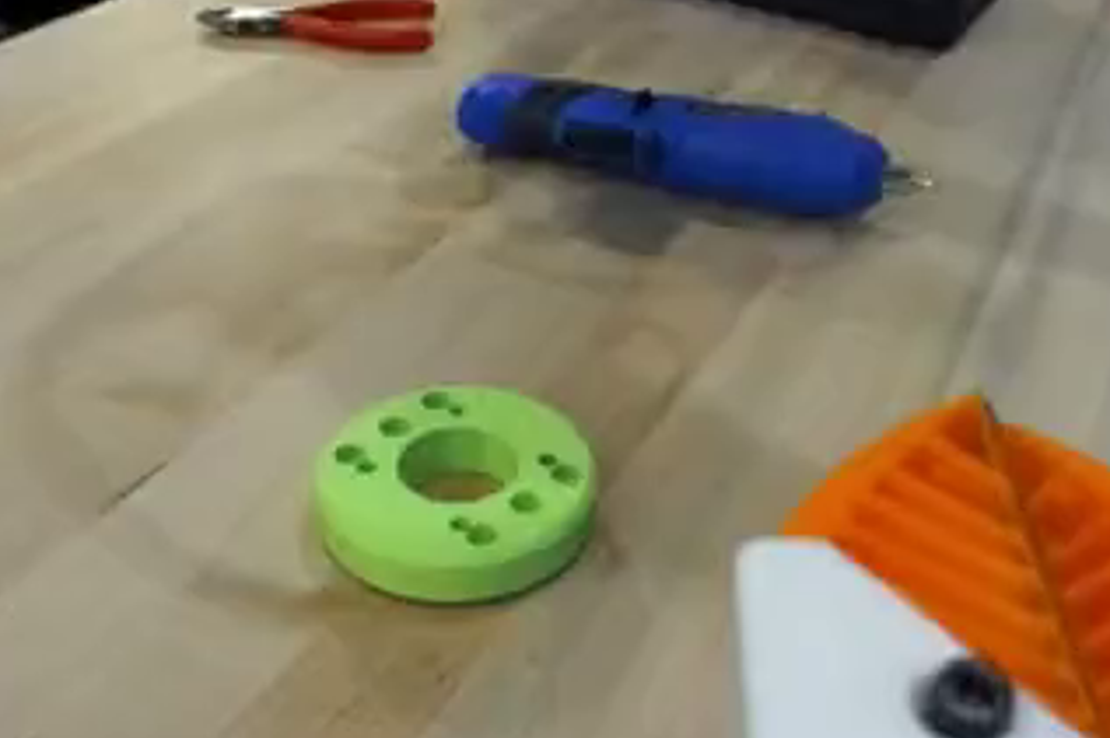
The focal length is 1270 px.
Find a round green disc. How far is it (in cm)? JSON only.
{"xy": [456, 466], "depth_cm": 41.9}
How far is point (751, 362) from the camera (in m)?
0.496
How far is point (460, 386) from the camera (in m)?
0.432
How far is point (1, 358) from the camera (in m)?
0.459
